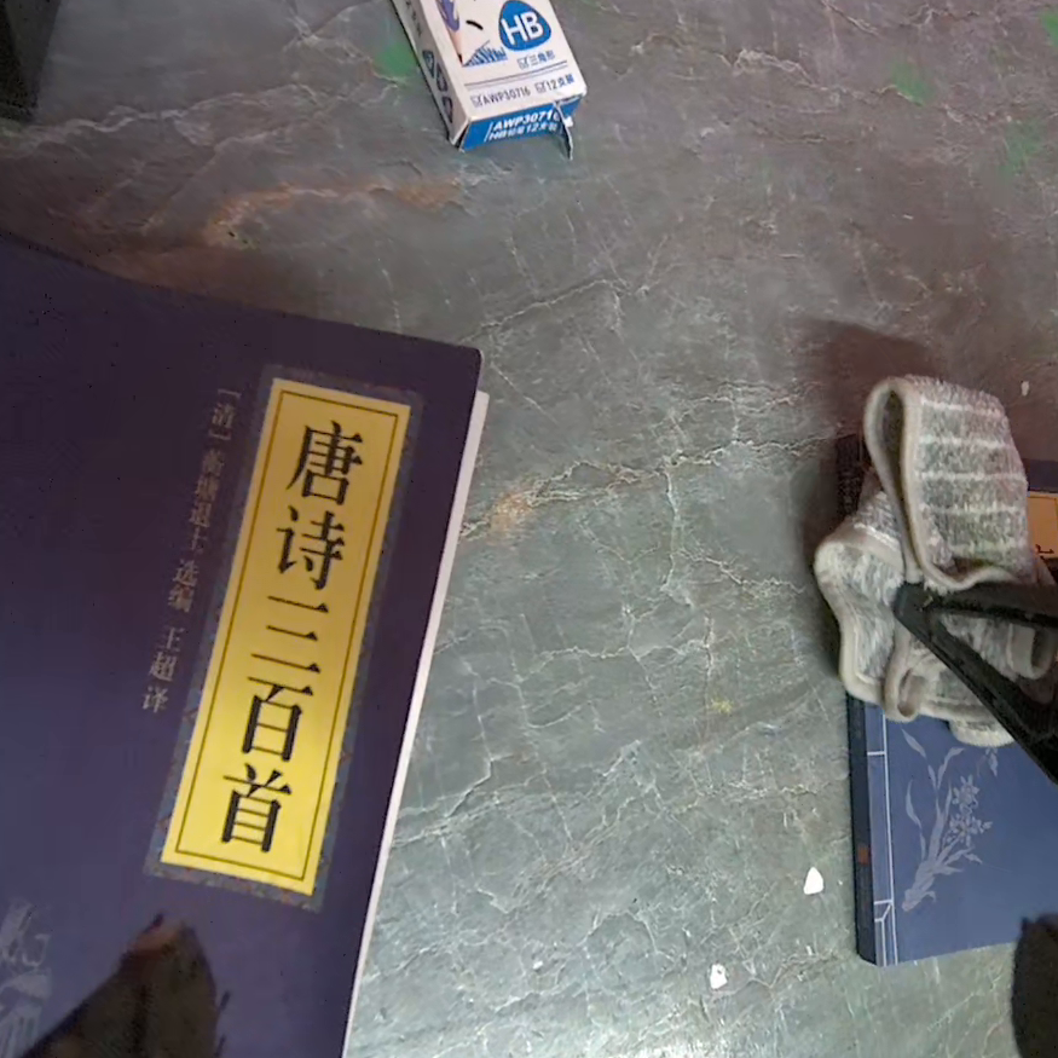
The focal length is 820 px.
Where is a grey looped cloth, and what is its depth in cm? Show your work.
Pixel: (934, 529)
Opposite edges: (896, 718), (972, 391)
Apparent size = √((972 − 896)² + (718 − 391)²) = 336 px
Actual size ≈ 11.8 cm
Depth = focal length × actual size / apparent size = 820 × 11.8 / 336 = 28.8 cm
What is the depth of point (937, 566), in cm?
29.3
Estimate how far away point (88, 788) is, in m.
0.156
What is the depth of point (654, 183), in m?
0.308
